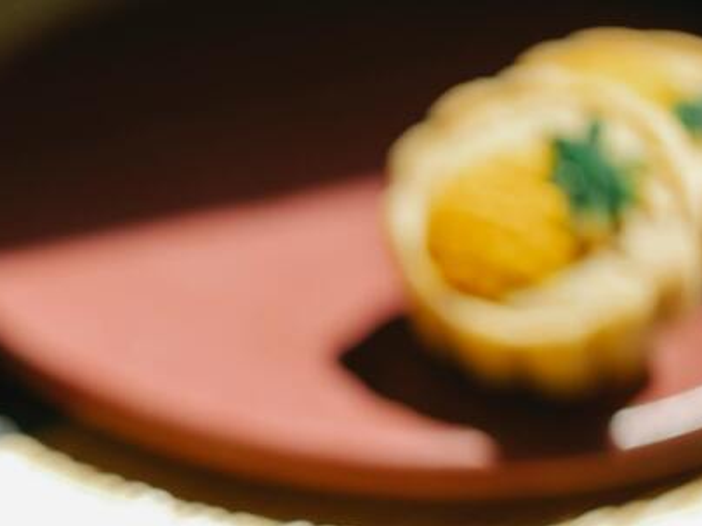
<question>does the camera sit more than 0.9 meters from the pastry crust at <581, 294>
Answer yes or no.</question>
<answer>No.</answer>
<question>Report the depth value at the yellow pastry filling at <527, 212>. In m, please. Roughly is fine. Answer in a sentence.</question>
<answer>The depth of the yellow pastry filling at <527, 212> is 0.50 meters.</answer>
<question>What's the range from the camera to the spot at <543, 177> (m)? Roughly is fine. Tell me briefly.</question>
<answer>The depth of the spot at <543, 177> is 0.50 meters.</answer>
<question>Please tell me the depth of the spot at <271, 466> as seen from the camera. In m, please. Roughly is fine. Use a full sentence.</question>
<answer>The distance between the camera and the spot at <271, 466> comes out to 0.50 meters.</answer>
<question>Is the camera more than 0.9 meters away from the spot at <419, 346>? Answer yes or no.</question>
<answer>No.</answer>
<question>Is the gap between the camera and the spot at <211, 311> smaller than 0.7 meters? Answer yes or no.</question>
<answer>Yes.</answer>
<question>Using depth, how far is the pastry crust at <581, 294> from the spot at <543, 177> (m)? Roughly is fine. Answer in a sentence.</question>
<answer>The direct distance between the pastry crust at <581, 294> and the spot at <543, 177> works out to 0.02 meters.</answer>
